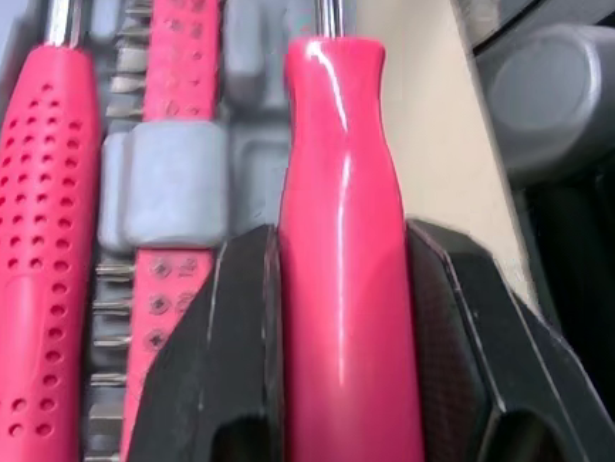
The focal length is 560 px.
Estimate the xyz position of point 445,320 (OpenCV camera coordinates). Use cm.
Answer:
(1.7, 1.1, 6.8)

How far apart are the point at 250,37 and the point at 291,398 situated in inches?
3.57

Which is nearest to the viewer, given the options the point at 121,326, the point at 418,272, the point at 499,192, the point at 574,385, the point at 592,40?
the point at 574,385

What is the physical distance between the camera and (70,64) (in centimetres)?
12.6

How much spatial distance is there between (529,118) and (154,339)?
29.6 cm

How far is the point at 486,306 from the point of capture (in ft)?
0.218

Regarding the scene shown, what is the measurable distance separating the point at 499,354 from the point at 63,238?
0.290ft

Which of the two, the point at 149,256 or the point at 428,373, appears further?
the point at 149,256

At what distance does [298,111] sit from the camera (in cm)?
10.5

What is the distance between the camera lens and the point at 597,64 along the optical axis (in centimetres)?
30.7

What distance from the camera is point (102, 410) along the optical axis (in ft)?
0.346

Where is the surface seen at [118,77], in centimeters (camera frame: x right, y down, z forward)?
(-4.5, -3.6, 13.3)

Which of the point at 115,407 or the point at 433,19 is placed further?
the point at 433,19

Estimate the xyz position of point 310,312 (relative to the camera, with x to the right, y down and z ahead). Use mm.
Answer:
(0, 12, 80)

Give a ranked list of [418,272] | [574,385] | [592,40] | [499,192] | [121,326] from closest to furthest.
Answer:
[574,385]
[418,272]
[121,326]
[499,192]
[592,40]

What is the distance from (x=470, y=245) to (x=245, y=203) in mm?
69

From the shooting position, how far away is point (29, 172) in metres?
0.115

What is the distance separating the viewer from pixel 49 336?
106 millimetres

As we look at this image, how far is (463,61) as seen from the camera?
7.01 inches

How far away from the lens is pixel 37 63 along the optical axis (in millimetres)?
125

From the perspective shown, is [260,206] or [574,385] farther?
[260,206]

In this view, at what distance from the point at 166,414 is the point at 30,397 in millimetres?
56
